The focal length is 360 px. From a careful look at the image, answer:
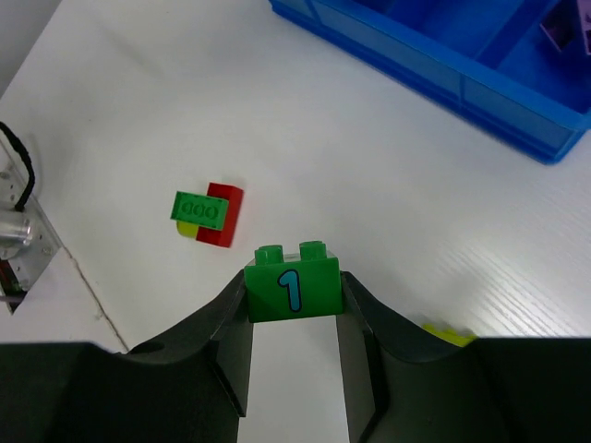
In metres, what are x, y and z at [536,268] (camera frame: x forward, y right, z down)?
(0.274, 0.178, 0.032)

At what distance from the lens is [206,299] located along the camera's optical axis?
1.274ft

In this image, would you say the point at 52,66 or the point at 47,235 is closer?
the point at 47,235

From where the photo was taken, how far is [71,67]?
1.813ft

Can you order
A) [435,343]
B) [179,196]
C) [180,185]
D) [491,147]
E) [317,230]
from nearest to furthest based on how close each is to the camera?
[435,343]
[491,147]
[317,230]
[179,196]
[180,185]

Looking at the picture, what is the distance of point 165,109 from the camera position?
17.99 inches

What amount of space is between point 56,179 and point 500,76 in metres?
0.57

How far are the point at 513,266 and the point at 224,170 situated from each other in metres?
0.29

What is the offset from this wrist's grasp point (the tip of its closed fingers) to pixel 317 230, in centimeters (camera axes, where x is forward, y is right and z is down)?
(20.1, 1.7, -1.7)

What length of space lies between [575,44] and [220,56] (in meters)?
0.35

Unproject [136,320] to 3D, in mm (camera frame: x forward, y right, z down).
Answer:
(423, -194, 111)

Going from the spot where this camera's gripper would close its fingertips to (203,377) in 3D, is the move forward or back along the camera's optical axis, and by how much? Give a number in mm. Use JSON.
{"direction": "back", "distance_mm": 83}

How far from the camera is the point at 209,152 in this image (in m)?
0.42

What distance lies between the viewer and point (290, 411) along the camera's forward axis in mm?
332

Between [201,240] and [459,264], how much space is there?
24.7 cm

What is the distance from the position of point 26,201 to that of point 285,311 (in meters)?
0.57

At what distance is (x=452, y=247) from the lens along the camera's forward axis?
11.82 inches

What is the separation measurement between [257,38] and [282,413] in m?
0.40

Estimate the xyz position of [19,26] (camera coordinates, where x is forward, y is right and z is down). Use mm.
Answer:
(656, -514, -363)

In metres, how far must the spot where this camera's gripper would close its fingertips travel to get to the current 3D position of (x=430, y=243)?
0.19

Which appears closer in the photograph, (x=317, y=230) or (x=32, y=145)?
(x=317, y=230)

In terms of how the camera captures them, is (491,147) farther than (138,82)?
No

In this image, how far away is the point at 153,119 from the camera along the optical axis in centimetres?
46.3

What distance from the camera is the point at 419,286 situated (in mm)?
306

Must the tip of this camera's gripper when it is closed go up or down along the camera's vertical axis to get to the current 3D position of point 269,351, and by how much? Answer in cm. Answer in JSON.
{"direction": "down", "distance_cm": 9.9}

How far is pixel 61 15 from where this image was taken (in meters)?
0.59

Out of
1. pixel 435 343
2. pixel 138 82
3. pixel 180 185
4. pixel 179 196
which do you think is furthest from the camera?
pixel 138 82
